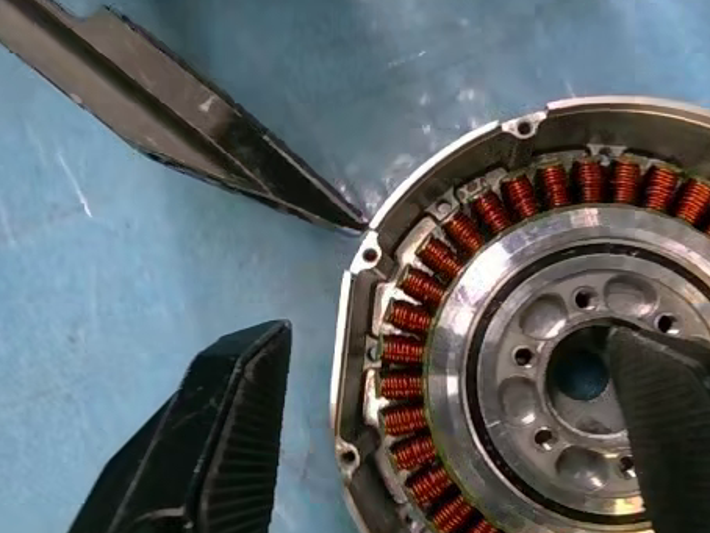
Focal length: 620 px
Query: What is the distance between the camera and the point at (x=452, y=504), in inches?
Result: Roughly 4.4 in.
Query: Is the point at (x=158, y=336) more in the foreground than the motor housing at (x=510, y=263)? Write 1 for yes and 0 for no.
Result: 0
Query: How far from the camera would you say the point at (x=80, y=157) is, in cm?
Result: Roughly 15.5 cm.
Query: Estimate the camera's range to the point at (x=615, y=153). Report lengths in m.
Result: Roughly 0.114 m.
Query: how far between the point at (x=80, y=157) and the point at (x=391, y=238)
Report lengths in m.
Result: Roughly 0.087 m.
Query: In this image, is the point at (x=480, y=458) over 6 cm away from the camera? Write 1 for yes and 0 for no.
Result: 1
